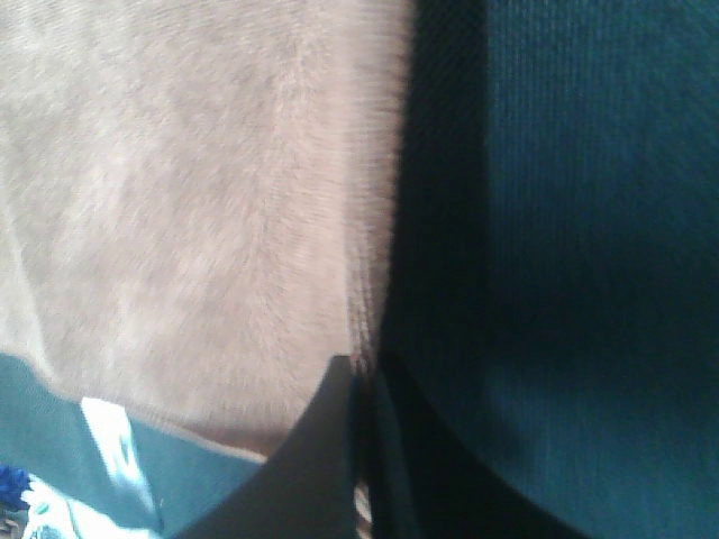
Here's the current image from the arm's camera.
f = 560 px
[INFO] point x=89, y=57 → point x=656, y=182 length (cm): 15.8
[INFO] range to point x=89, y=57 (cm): 17.1
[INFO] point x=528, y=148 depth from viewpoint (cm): 10.7
